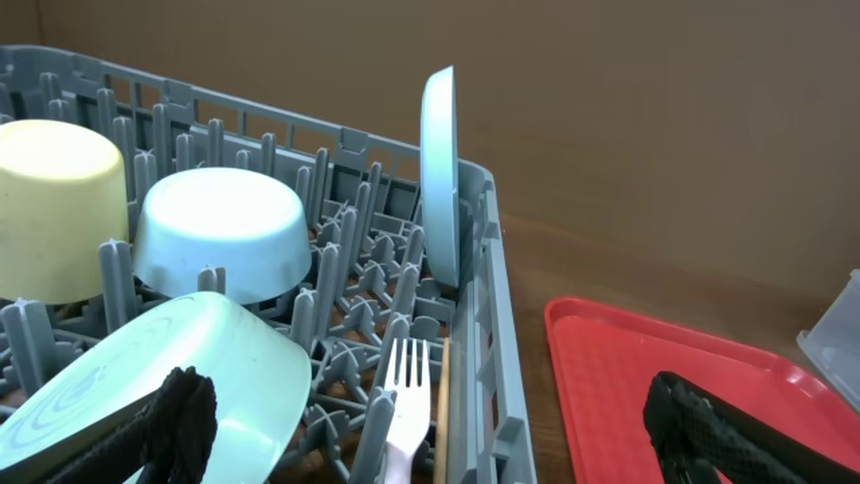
Operator: pointing line of jaws within 4 centimeters of the white plastic fork
Return a boolean.
Robot: False
Operator: The yellow cup, relative to the gripper: left side or right side?
Robot: left
Operator: What's the along-axis gap between the gripper tips and the white plastic fork, in centimetres?
Robot: 8.3
Operator: What's the along-axis gap between the gripper tips and the yellow cup, in centimetres?
Robot: 13.5
